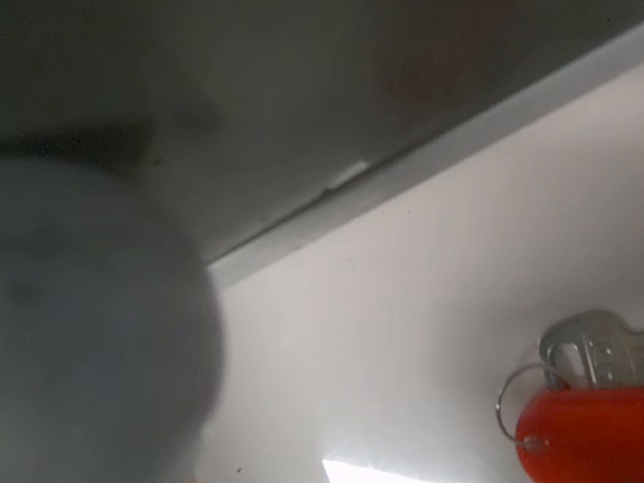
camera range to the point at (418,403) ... 14.8 cm
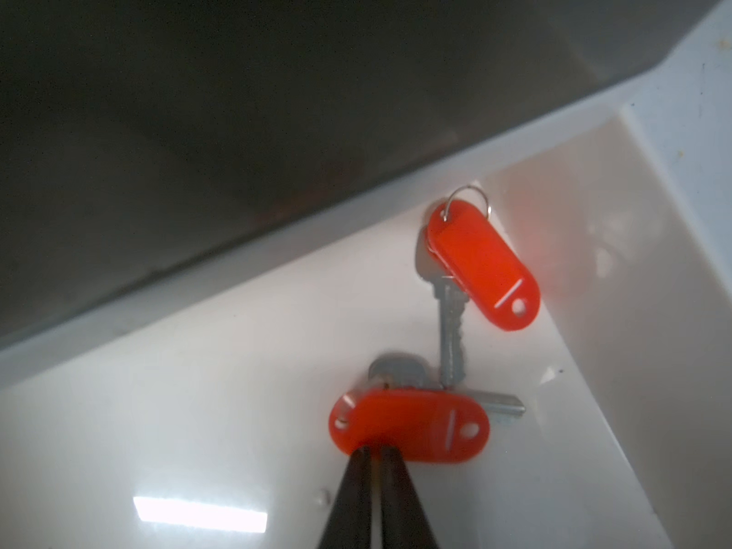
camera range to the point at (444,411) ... 9.5 cm
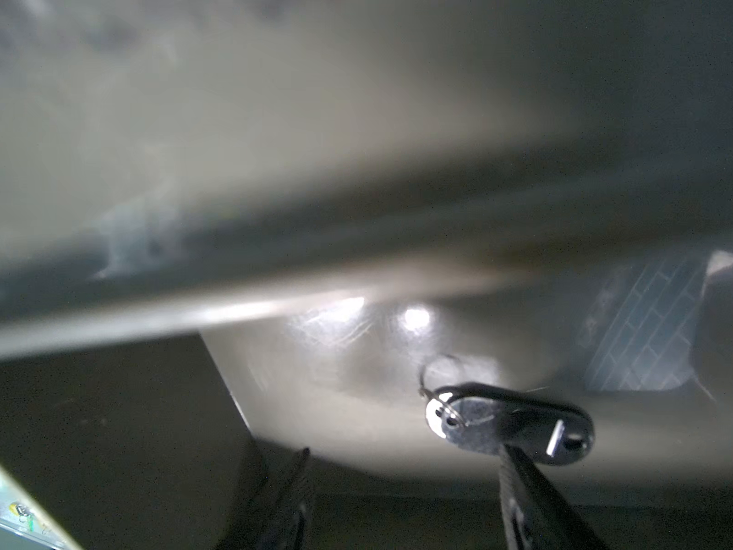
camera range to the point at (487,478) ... 12.5 cm
